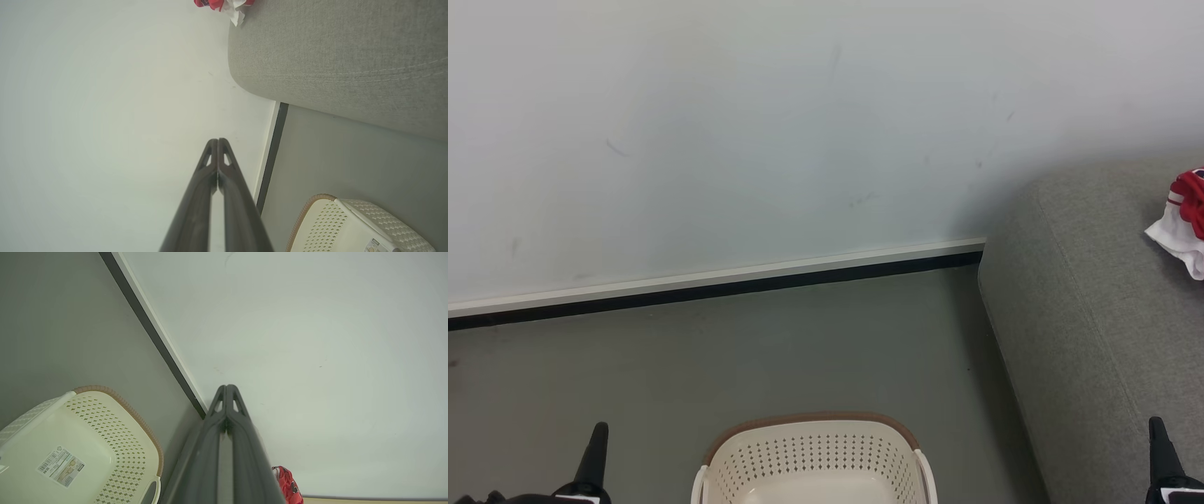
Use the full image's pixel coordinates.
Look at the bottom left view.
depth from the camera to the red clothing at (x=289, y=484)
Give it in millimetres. 619mm
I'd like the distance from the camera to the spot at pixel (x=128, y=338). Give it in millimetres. 558mm
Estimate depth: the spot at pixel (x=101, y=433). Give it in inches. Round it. 17in
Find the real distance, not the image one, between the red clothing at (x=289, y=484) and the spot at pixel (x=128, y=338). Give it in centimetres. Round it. 77cm
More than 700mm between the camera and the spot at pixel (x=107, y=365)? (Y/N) N
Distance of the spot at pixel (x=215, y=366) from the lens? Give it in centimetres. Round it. 70cm
